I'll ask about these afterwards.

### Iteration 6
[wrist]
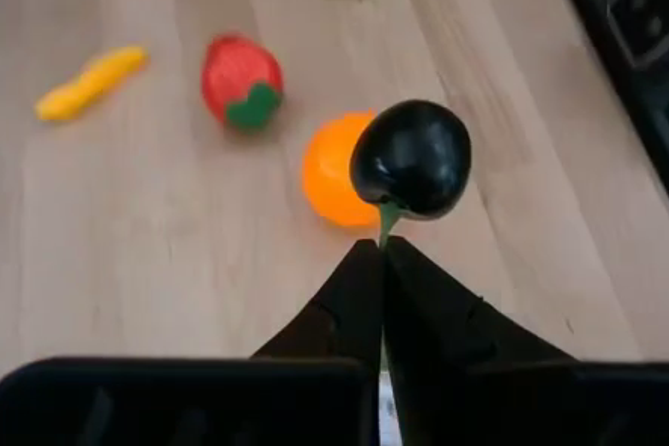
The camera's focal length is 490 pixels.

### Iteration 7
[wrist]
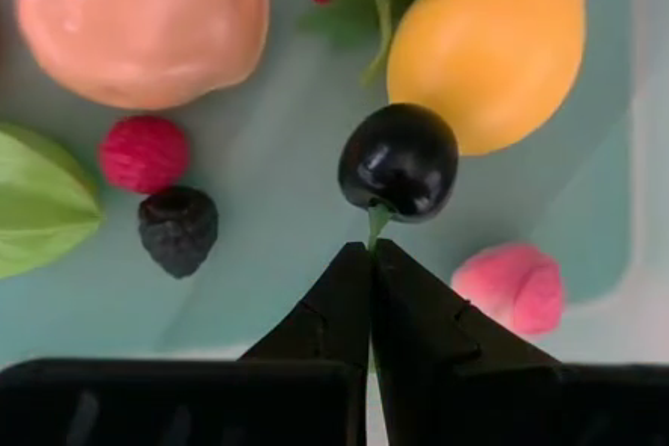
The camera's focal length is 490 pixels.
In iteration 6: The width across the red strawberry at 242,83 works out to 3.9 cm.
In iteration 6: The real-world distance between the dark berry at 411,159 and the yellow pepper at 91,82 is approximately 23.0 cm.
